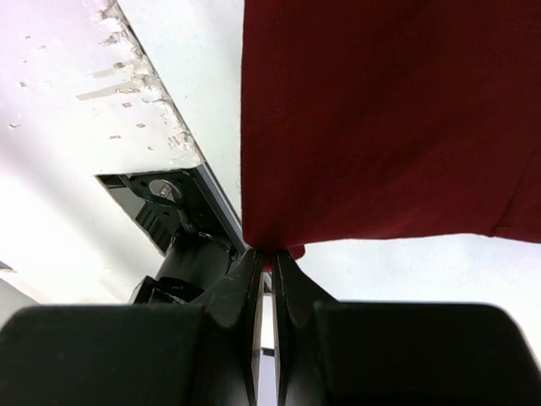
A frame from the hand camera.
**Question:** Tell me the distance from the camera to the spot at column 235, row 309.
Options: 1 inch | 3 inches | 2 inches
**Answer:** 3 inches

**Question:** distance from camera to the cloth located at column 396, row 118?
Options: 2 inches | 7 inches | 4 inches
**Answer:** 7 inches

**Question:** Figure out whether the spot at column 363, row 194 or the spot at column 184, row 144 is nearer the camera.
Options: the spot at column 363, row 194 | the spot at column 184, row 144
**Answer:** the spot at column 363, row 194

**Question:** distance camera the spot at column 182, row 136
Options: 52 inches | 17 inches | 30 inches | 10 inches
**Answer:** 10 inches

